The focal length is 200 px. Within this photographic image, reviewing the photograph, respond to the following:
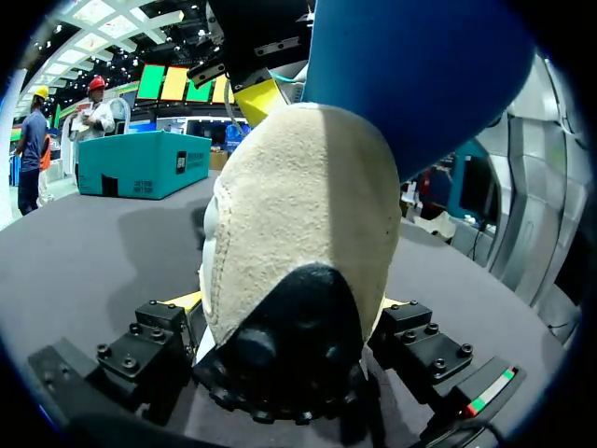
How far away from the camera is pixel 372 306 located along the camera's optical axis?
6.1 cm

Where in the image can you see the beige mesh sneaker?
[298, 234]

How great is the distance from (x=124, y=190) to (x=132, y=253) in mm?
268

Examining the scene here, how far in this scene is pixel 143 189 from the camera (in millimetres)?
318

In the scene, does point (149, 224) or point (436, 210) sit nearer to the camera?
point (149, 224)

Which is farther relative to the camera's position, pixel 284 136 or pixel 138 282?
pixel 138 282

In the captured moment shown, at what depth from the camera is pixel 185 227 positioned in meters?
0.243

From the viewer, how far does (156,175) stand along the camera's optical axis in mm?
317

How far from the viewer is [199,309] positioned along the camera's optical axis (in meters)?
0.085

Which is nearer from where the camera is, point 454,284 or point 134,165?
point 454,284

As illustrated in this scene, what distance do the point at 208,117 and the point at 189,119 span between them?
1.608 feet

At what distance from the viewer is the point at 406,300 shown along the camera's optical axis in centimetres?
15.7

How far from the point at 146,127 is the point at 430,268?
600.9 centimetres

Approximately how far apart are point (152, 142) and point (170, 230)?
21.1 cm

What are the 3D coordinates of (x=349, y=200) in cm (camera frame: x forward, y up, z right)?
(5.7, 0.7, 1.7)

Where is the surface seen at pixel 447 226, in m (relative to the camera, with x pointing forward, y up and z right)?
(1.664, -0.030, 1.684)

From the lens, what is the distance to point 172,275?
0.145 metres

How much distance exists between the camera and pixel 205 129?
4006 millimetres
